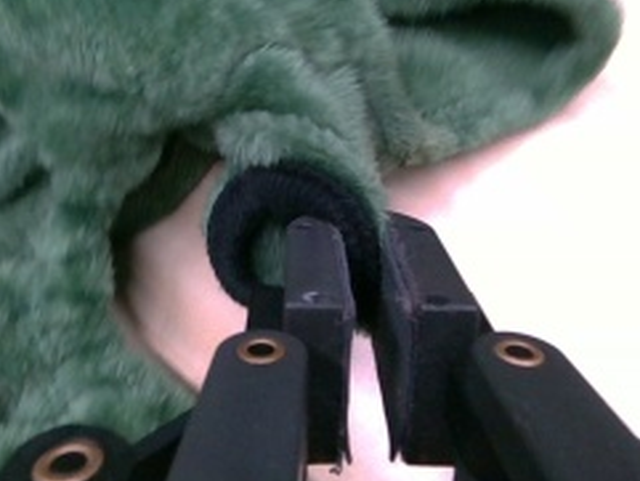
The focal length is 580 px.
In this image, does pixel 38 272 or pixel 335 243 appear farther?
pixel 38 272

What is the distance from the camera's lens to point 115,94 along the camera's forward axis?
0.363 ft

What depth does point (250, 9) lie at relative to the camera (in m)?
0.108

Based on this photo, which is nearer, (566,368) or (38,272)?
(566,368)

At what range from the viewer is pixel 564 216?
0.190m

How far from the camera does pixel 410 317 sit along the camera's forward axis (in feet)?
0.241

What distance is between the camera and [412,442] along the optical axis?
77 mm

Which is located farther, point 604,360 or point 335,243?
point 604,360

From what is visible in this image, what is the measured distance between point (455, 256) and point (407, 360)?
0.110m

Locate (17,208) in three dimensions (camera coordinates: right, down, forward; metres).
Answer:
(-0.080, -0.008, 0.148)

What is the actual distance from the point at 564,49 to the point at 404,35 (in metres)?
0.053

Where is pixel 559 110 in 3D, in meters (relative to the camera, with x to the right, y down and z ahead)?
(0.087, -0.048, 0.212)

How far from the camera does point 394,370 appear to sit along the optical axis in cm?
8.1

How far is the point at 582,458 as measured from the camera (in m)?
0.053

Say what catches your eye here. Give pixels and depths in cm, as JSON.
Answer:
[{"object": "garment", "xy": [80, 43], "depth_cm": 10.7}]

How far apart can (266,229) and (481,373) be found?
0.170 ft

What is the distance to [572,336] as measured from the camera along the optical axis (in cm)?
16.9

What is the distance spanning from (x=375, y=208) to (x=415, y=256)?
0.014 m
